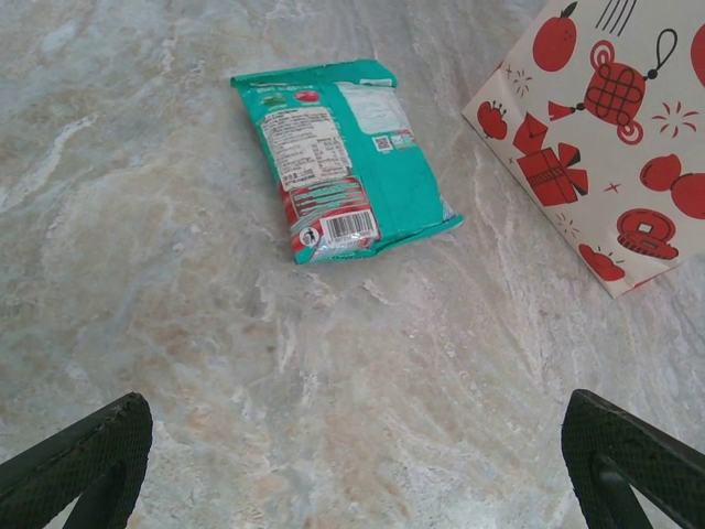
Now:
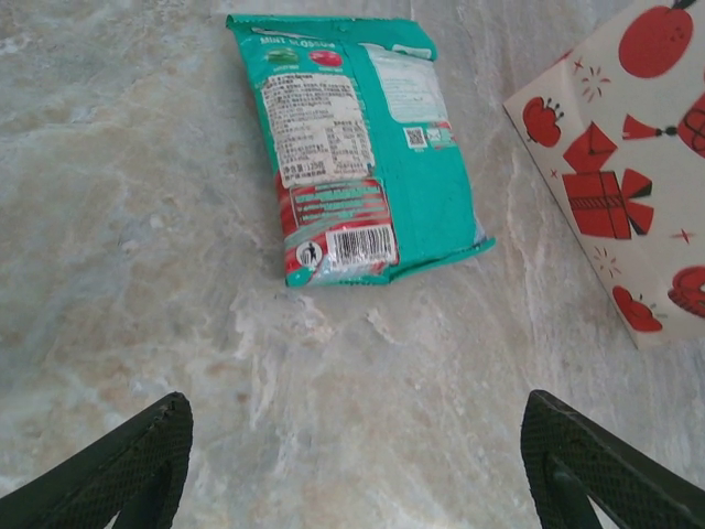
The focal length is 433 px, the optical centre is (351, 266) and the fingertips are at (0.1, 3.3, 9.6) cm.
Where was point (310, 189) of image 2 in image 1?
[305, 189]
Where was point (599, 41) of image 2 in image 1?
[519, 50]
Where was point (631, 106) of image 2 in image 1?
[550, 94]
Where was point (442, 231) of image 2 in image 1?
[413, 211]
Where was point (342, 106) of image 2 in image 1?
[322, 128]
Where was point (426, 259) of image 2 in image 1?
[405, 234]
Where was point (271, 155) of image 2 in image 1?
[273, 170]
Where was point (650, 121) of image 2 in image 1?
[565, 102]
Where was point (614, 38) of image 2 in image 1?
[528, 46]
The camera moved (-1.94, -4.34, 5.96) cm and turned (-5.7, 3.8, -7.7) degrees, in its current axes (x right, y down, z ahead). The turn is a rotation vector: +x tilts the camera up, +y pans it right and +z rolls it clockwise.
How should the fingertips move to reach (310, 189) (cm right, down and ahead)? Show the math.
In image 1: (305, 189)
Lens distortion: small
Without the rotation = (305, 189) rotated by (5.7, -3.8, 7.7) degrees = (288, 135)
Shift in y = 135 - 189 = -54 px
Pixels from centre = 135 - 266 = -131 px
Depth = (focal length * move down - pixels from centre * move ahead) / shift = (433 * (-4.34) - (-131) * 5.96) / (-54) = (-1879.22 - (-780.76)) / (-54) = -1098.46 / (-54) = 20.3 cm
Right of the camera = (x - centre x) * depth / focal length = (310 - 351) * 20.3 / 433 = -1.9 cm
Down from the camera = (y - centre y) * depth / focal length = (189 - 266) * 20.3 / 433 = -3.6 cm
From the fingertips = (right, down, depth) - fingertips = (-1.9, -3.6, 20.3) - (0.1, 3.3, 9.6) = (-2.0, -6.9, 10.7) cm
Between the fingers? no
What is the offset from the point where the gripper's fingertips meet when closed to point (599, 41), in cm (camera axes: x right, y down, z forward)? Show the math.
In image 1: (519, 50)
Lens distortion: small
Without the rotation = (519, 50) rotated by (5.7, -3.8, 7.7) degrees = (526, 24)
Shift in x = 526 - 599 = -73 px
Pixels from centre = 526 - 351 = 175 px
Depth = (focal length * move right - pixels from centre * move ahead) / shift = (433 * (-1.94) - 175 * 5.96) / (-73) = (-840.02 - 1043) / (-73) = -1883.02 / (-73) = 25.8 cm
Right of the camera: about 15.0 cm
Down from the camera: about -13.6 cm
From the fingertips = (right, down, depth) - fingertips = (15.0, -13.6, 25.8) - (0.1, 3.3, 9.6) = (14.9, -16.9, 16.2) cm
Between the fingers? no
